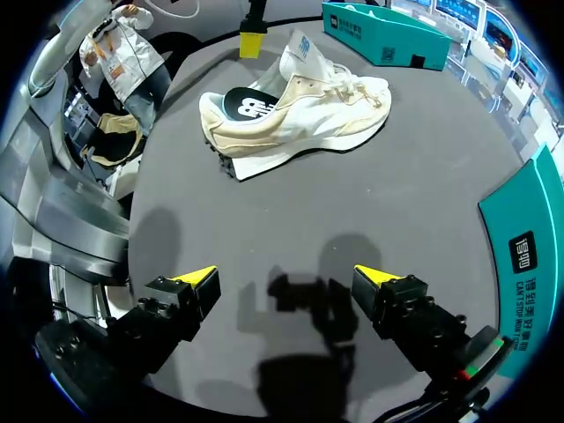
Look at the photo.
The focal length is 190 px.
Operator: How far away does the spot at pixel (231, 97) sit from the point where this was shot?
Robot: 7.8 in from the camera.
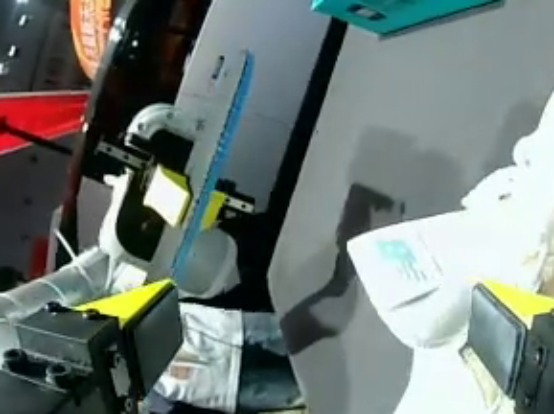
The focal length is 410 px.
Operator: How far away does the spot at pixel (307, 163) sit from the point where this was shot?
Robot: 38.2 in from the camera.
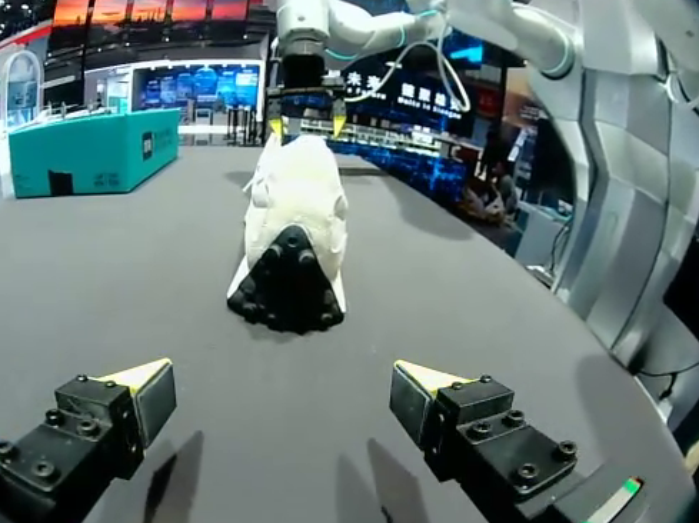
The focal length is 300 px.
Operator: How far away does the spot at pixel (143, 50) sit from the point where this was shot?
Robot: 119.8 in from the camera.
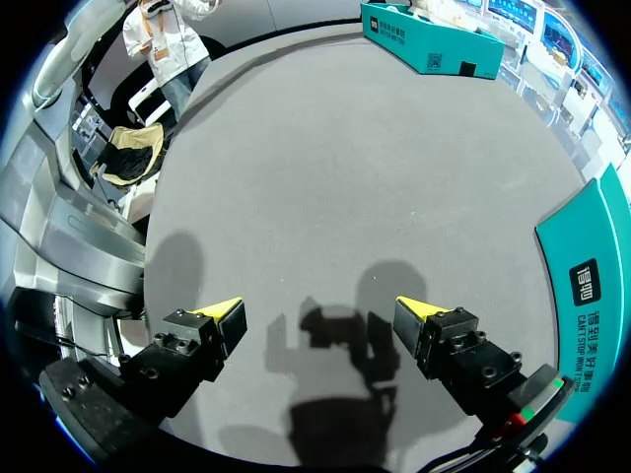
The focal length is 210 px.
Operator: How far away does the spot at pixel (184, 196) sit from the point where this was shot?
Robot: 11.9 in from the camera.
